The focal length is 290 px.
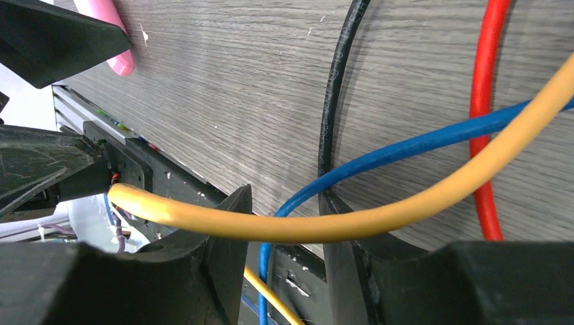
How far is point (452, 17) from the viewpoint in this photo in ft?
0.349

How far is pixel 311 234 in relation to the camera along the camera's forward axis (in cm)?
6.6

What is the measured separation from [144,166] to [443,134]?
285mm

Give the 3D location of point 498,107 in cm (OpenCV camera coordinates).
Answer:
(7.4, -2.0, 10.2)

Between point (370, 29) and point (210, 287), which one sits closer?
point (210, 287)

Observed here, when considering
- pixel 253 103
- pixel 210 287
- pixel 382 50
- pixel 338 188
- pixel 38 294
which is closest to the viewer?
pixel 38 294

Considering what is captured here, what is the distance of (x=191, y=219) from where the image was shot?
70mm

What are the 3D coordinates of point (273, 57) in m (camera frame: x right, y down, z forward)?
(-0.009, -0.061, 0.167)

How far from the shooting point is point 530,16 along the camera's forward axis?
0.303 feet

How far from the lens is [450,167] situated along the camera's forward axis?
0.115 metres

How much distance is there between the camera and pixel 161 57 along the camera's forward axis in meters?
0.254

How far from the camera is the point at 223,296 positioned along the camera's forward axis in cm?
8.9

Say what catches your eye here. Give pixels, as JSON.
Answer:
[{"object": "yellow cable", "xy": [406, 210]}, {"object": "blue cable", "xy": [406, 145]}]

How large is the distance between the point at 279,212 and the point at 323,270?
0.153 ft

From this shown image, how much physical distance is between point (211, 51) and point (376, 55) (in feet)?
0.409

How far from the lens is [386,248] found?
75 millimetres

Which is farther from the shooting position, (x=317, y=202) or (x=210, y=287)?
(x=317, y=202)

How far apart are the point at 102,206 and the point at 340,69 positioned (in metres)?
0.436
